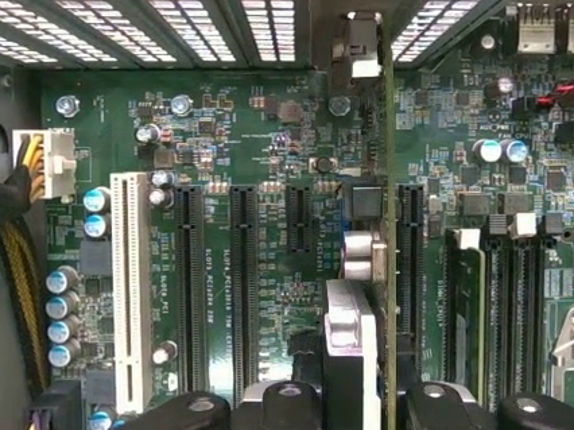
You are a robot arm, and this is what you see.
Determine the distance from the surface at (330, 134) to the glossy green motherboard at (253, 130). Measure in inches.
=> 1.1
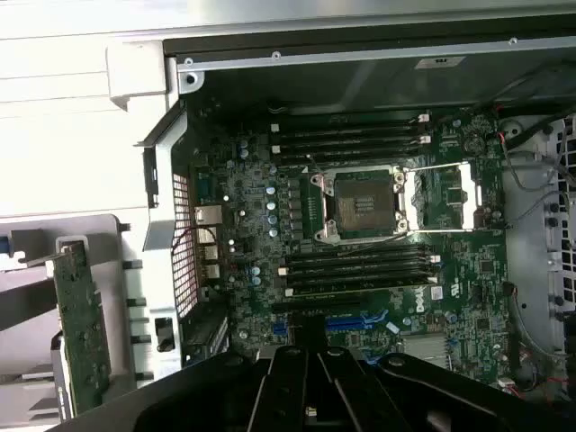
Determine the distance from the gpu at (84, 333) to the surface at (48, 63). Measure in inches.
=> 10.9
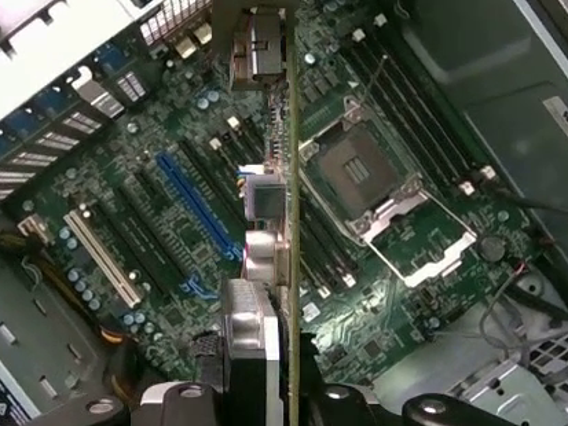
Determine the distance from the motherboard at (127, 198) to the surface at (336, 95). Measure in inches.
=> 7.1
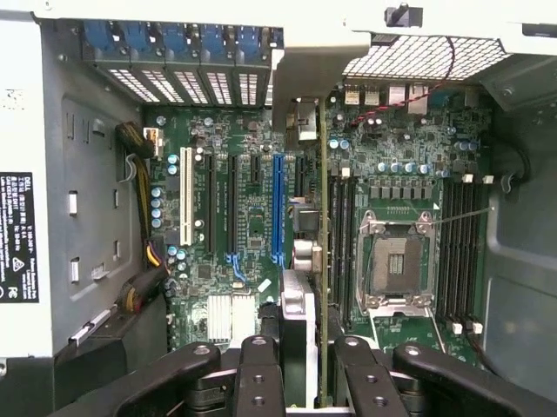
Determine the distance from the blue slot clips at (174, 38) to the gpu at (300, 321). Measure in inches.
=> 6.4
